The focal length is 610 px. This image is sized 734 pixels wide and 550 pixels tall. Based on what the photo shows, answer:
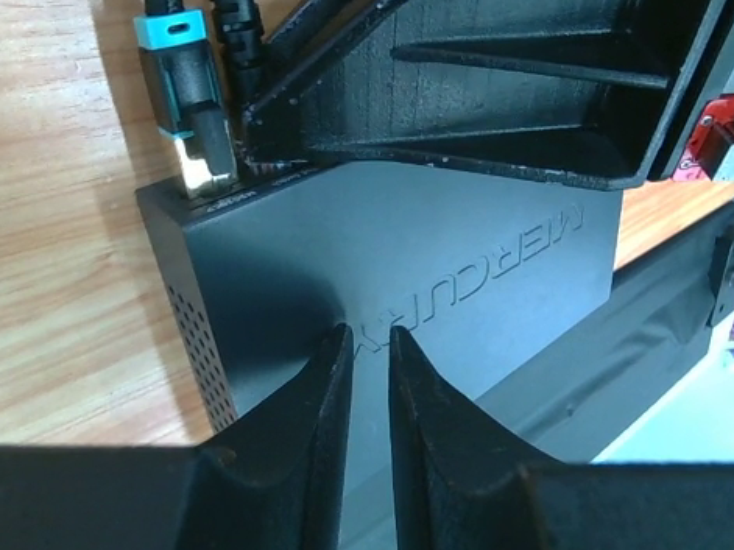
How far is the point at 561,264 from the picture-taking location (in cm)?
20.6

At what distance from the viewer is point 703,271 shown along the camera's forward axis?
0.37m

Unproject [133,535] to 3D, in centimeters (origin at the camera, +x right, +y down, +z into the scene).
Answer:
(-1.1, 1.3, 3.0)

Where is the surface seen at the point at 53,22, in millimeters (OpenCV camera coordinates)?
(-57, -46, 109)

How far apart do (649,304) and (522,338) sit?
0.525ft

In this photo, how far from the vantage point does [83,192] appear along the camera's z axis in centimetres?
12.4

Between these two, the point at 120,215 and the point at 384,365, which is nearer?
the point at 120,215

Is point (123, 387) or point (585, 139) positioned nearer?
point (585, 139)

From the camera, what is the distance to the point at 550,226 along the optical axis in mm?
193

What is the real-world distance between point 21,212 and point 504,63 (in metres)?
0.10

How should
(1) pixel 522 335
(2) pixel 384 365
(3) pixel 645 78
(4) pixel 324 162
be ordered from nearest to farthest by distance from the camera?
(3) pixel 645 78
(4) pixel 324 162
(2) pixel 384 365
(1) pixel 522 335

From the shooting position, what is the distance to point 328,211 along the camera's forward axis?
0.13 metres

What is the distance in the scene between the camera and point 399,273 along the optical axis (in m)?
0.16

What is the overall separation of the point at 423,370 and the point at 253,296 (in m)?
0.04

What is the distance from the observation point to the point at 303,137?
0.12 meters

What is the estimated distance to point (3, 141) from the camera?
0.11 m

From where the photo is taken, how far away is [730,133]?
10.8cm

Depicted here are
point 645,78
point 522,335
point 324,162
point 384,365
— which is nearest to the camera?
point 645,78

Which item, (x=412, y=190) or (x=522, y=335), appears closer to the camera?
(x=412, y=190)

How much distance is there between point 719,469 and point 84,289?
0.13 metres

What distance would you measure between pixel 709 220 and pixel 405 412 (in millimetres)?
319

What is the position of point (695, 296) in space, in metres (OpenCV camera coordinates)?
(0.202, 0.013, 0.370)
